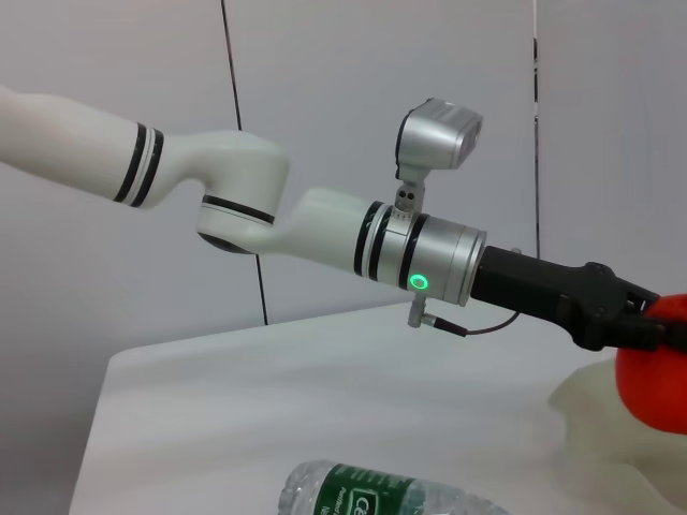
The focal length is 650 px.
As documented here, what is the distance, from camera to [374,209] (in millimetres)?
460

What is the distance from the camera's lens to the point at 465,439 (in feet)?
1.82

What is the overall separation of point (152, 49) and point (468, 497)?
0.61 m

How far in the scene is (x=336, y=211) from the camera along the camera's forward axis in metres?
0.46

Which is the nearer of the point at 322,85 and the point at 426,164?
the point at 426,164

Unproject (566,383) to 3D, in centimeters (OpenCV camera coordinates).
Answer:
(16.9, 9.8, 51.3)

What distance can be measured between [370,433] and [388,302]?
0.36 metres

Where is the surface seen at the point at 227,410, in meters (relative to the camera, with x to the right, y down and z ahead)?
(-0.122, 0.149, 0.644)

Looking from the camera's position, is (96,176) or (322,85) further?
(322,85)

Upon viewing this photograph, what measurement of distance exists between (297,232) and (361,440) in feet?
0.69

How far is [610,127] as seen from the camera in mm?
751

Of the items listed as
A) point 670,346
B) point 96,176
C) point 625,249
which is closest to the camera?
point 670,346

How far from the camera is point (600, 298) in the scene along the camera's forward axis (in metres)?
0.42

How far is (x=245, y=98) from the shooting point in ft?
2.63

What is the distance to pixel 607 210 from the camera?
78.0cm

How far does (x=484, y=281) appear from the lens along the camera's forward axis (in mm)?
441

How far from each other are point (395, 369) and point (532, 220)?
0.36 metres
